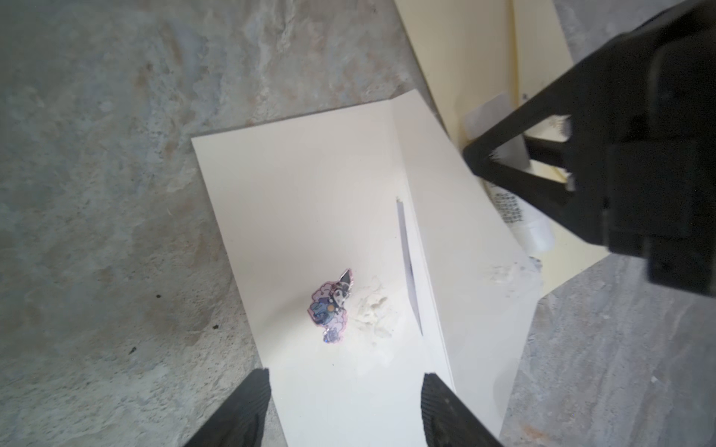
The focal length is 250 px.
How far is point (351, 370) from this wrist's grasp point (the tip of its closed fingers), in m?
0.062

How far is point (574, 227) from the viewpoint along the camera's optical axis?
0.356ft

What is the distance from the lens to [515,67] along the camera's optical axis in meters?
0.168

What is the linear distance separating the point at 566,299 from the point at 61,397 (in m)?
0.314

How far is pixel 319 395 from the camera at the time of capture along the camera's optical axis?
0.483 ft

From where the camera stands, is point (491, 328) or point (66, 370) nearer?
point (66, 370)

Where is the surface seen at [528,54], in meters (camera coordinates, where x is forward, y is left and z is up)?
(0.170, -0.124, 0.116)

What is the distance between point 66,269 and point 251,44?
0.455 ft

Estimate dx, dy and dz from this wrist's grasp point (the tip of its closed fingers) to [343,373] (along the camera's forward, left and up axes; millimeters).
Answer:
(56, 1, -25)

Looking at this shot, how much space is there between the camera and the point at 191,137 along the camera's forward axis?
0.422ft

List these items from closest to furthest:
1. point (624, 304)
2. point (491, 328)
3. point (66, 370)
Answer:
point (66, 370) → point (491, 328) → point (624, 304)

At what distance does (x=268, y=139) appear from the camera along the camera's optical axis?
0.137 m

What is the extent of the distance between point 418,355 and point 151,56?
8.40 inches

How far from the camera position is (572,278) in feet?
0.619

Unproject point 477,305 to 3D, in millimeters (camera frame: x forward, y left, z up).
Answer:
(170, -89, -43)

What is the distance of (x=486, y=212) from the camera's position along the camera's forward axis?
168 millimetres

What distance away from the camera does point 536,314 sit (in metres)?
0.182

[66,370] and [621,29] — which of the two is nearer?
[66,370]

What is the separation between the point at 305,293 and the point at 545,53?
0.222m

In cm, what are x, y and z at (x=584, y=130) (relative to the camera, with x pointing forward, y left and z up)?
(9.2, -8.8, 3.7)

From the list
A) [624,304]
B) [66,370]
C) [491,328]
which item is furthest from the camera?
[624,304]

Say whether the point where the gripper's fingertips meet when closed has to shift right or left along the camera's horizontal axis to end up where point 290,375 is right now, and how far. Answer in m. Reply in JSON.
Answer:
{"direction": "left", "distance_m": 0.031}

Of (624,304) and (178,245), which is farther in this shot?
(624,304)

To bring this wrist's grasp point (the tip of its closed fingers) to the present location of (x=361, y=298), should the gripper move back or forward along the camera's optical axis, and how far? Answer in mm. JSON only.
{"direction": "forward", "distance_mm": 57}

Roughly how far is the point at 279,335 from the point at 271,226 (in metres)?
0.057

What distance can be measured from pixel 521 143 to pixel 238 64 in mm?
164

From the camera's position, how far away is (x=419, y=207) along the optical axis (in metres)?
0.158
